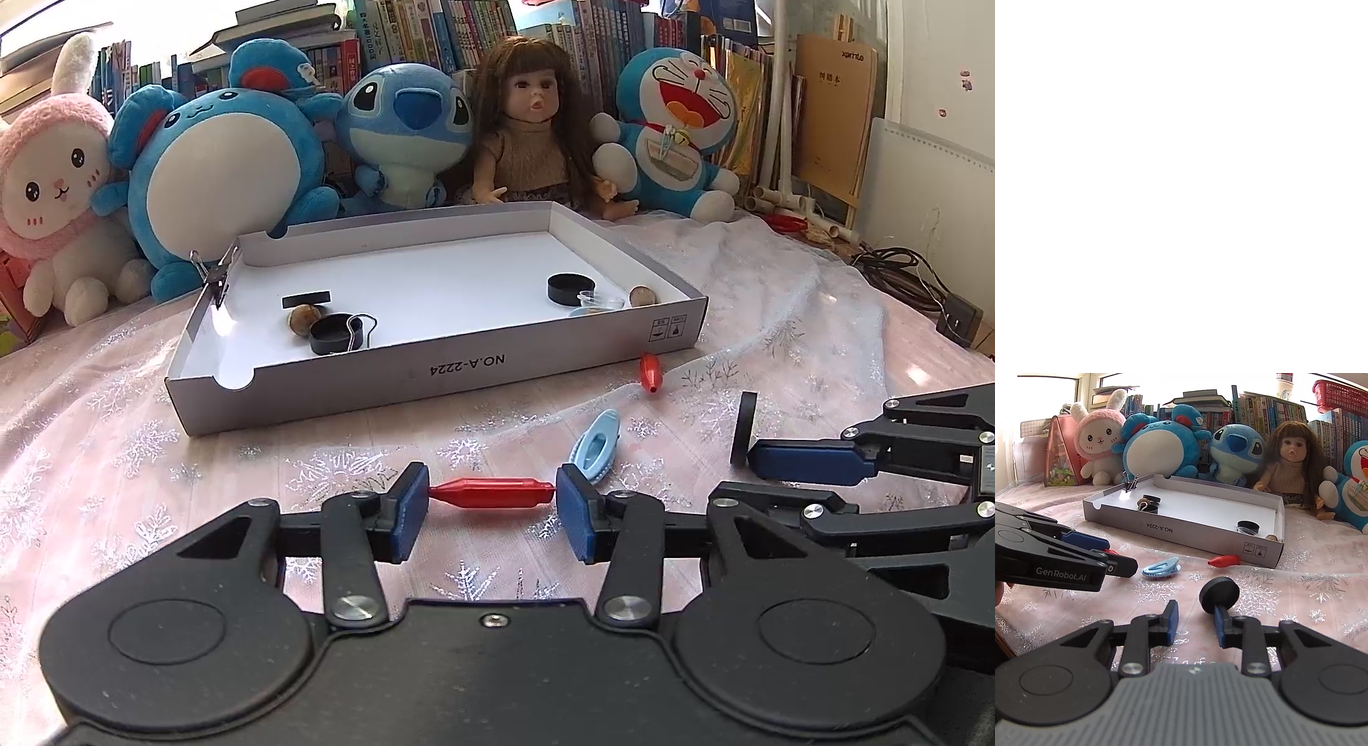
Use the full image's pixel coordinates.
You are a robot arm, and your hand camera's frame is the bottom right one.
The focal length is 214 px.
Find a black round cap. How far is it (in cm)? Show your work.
Pixel: (1219, 593)
Opposite edges: (1202, 607), (1235, 583)
Span in the image = sqrt((1235 - 1202)^2 + (607 - 583)^2) = 41 px
True span: about 2.9 cm
Depth = focal length * true span / span in the image = 214 * 2.9 / 41 = 15.1 cm
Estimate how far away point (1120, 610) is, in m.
0.165
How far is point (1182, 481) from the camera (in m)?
0.462
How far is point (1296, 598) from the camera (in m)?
0.187
